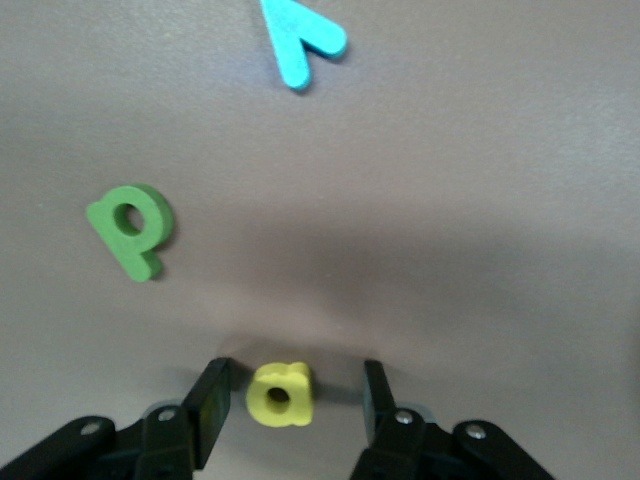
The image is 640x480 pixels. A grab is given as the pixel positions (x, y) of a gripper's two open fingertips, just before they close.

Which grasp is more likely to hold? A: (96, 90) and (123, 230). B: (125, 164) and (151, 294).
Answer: B

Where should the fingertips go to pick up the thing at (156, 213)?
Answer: [[94, 258], [196, 197]]

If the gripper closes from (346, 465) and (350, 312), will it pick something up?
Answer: No

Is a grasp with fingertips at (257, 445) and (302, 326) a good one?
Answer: Yes

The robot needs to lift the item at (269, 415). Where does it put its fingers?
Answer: [[223, 398], [339, 383]]

